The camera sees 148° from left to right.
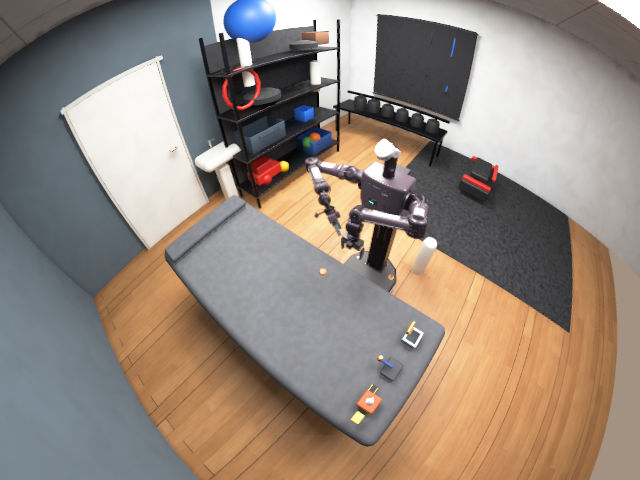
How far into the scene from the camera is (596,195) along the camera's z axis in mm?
2340

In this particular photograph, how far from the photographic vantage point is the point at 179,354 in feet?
6.52

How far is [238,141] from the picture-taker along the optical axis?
2694mm

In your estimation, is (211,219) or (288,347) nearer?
(288,347)

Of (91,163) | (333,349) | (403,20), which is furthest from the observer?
(403,20)

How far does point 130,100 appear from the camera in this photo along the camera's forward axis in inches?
68.37

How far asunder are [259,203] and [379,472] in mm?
3216

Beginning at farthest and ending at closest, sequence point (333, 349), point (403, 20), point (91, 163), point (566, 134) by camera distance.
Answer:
point (403, 20), point (566, 134), point (91, 163), point (333, 349)

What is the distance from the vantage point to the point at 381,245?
1977mm

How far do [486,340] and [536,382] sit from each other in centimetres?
84.1

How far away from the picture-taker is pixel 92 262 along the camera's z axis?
2.18m

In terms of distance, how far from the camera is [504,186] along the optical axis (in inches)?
136.09

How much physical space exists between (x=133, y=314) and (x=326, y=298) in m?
2.39

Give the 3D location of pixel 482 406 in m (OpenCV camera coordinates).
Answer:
(1.484, 1.520, 1.557)

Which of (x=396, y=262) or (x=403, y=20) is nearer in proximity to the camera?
(x=396, y=262)

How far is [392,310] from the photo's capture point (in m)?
1.40

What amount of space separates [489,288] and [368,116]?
3.25m

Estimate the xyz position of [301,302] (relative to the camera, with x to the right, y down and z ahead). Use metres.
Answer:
(-0.112, 0.377, 1.462)

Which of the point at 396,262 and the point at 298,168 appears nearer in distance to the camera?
the point at 396,262

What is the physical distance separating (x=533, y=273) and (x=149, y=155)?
194.42 inches

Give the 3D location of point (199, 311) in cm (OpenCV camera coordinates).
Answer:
(-125.0, 74.2, 229.3)

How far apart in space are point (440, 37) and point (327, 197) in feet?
12.60

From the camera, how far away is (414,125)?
3.55m
